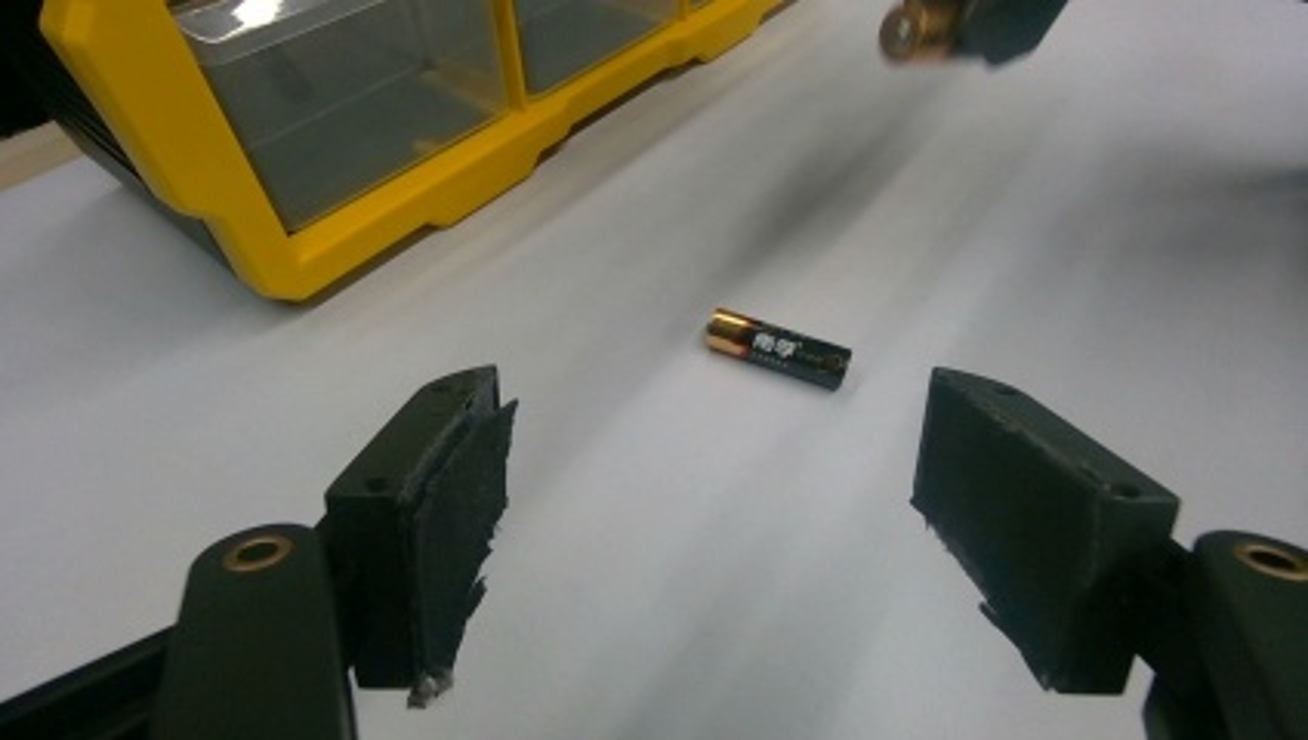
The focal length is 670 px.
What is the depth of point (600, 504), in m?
0.206
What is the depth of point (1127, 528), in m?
0.068
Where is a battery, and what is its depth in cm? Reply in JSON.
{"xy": [775, 346], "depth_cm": 23.0}
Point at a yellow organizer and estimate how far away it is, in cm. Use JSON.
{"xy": [325, 124], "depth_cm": 23.2}
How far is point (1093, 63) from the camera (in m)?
0.381
